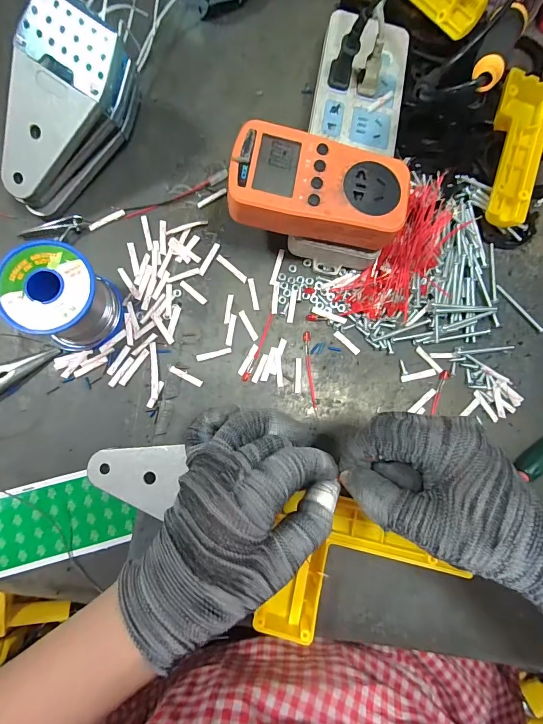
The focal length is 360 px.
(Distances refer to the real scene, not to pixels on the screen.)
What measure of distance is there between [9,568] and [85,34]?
38.9 centimetres

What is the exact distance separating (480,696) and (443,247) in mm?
399

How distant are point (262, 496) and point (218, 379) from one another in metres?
0.138

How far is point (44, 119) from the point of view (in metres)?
0.270

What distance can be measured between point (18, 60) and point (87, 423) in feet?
0.885

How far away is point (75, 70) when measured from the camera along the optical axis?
0.842 feet

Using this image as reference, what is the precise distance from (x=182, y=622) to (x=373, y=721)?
0.476 feet

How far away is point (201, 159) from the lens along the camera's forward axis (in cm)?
33.3

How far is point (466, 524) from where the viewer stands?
185mm

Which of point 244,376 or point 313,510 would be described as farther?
point 244,376

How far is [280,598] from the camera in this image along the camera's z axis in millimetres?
280

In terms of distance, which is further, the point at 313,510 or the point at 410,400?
the point at 410,400

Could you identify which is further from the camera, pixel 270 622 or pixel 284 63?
pixel 284 63

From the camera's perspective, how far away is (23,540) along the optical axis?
0.276 metres

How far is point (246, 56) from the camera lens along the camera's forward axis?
35.3 centimetres

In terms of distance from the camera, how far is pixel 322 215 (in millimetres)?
254

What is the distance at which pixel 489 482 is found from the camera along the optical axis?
0.186 metres

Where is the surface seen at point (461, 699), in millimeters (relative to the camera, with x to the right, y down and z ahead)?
(164, 292, 315)

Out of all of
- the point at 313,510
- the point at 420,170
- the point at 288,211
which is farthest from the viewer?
the point at 420,170

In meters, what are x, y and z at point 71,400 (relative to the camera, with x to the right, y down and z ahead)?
(-0.163, 0.031, 0.296)

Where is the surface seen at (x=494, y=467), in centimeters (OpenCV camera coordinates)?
(11.5, 5.5, 18.8)

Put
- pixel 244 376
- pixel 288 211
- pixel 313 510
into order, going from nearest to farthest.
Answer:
pixel 313 510 < pixel 288 211 < pixel 244 376

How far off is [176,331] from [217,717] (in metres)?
0.250
